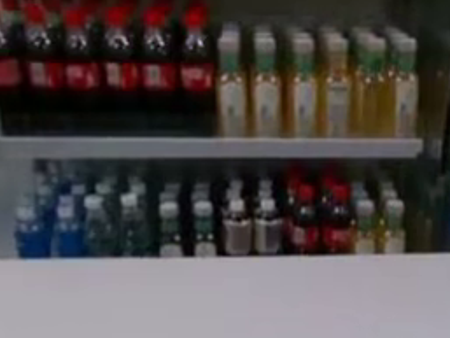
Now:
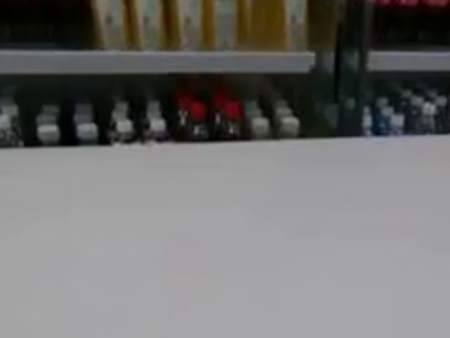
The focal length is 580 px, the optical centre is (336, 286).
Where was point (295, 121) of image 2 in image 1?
[399, 204]
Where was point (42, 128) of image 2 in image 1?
[164, 205]
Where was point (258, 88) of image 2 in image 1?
[365, 168]
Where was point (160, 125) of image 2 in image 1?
[269, 204]
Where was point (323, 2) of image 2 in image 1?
[433, 91]
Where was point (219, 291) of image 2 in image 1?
out of view
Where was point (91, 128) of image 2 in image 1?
[207, 206]
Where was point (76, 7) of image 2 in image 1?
[203, 100]
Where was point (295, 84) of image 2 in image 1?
[401, 166]
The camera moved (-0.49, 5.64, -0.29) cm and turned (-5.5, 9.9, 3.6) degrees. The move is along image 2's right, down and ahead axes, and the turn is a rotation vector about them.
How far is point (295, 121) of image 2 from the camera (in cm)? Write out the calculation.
In image 1: (399, 204)
Lens distortion: small
With the camera's turn undone = (399, 204) rotated by (5.5, -9.9, -3.6) degrees = (292, 146)
Parallax in y = 146 - 121 = 25 px
Pixels from centre = 146 - 286 = -140 px
Depth = (focal length * move down - pixels from centre * move ahead) / parallax = (580 * 5.64 - (-140) * (-0.29)) / 25 = (3271.2 - 40.6) / 25 = 3230.6 / 25 = 129.2 cm
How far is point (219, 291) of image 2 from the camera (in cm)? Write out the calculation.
In image 1: out of view, so can't triangulate
Depth ~ 36.2 cm
